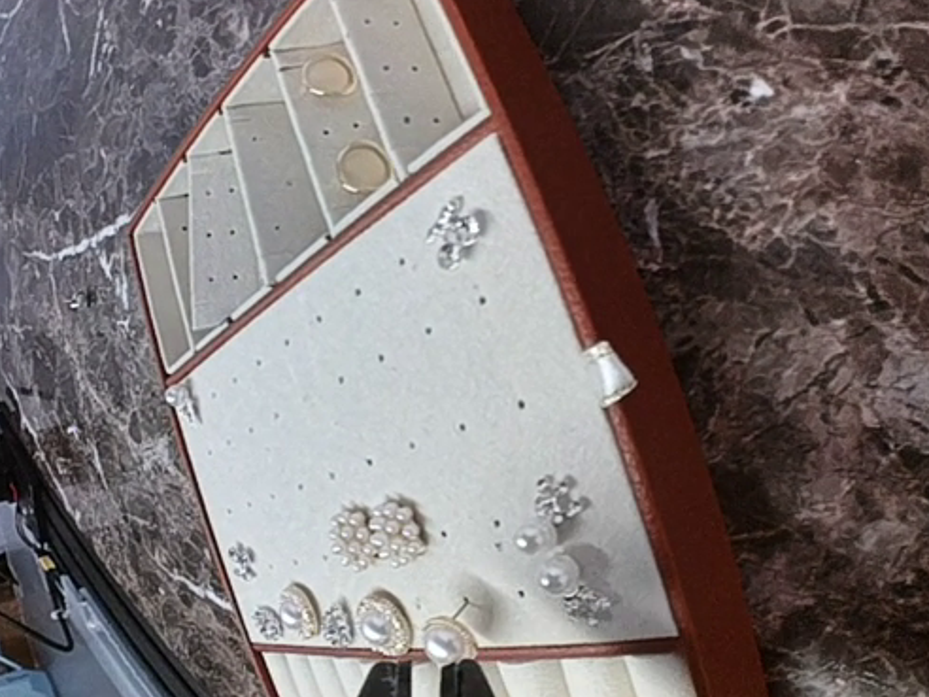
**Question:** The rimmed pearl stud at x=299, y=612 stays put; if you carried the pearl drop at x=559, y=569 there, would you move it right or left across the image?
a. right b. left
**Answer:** b. left

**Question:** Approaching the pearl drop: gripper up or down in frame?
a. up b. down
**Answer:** a. up

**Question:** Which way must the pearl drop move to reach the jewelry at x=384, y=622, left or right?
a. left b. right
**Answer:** a. left

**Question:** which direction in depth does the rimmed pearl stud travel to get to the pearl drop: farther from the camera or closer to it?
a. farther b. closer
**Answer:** b. closer

